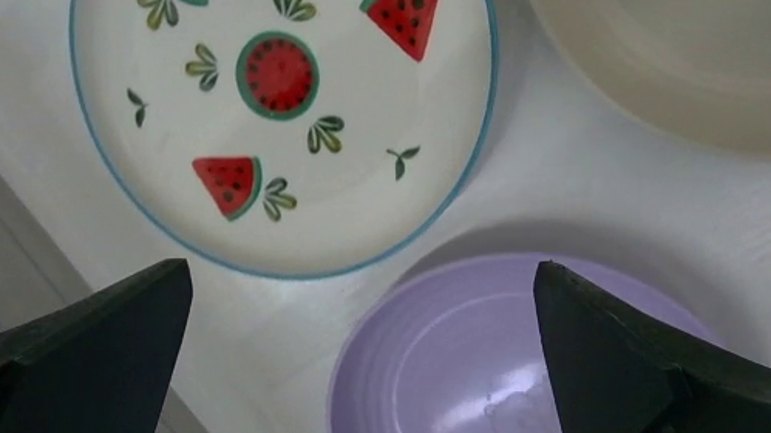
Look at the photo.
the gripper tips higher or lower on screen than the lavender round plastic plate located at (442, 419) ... higher
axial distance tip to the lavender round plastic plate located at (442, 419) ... 3.4 cm
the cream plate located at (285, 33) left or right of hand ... left
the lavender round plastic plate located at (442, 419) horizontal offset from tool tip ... right 3.7 cm
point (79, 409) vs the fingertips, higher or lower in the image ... lower
